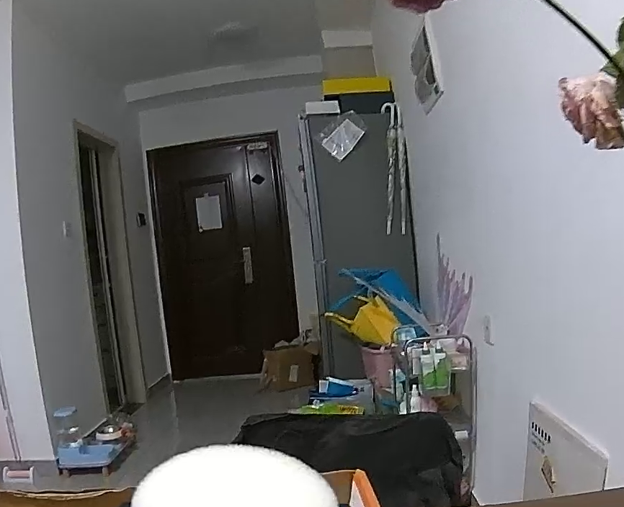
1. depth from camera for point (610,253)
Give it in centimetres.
Roughly 88.3 centimetres
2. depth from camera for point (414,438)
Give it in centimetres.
Roughly 99.3 centimetres
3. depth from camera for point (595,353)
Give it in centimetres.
Roughly 94.4 centimetres
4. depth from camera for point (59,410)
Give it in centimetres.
Roughly 254.9 centimetres
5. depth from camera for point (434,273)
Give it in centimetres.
Roughly 240.8 centimetres
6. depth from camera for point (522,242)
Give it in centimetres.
Roughly 134.0 centimetres
